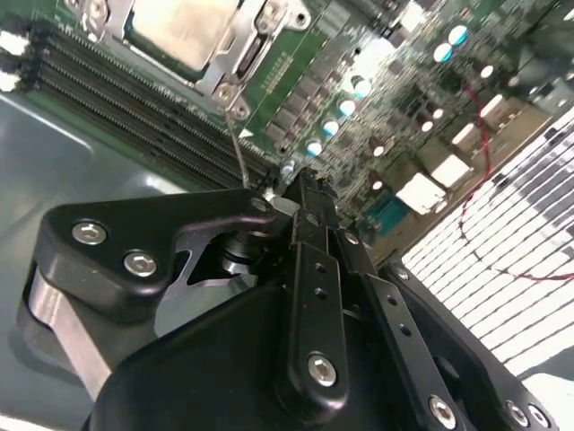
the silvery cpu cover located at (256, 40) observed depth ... 17 cm
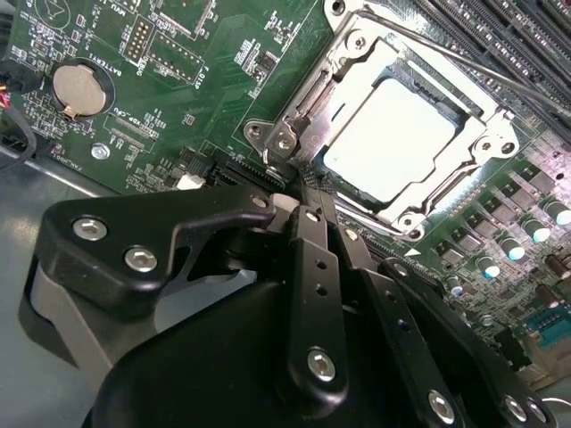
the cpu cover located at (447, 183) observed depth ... 16 cm
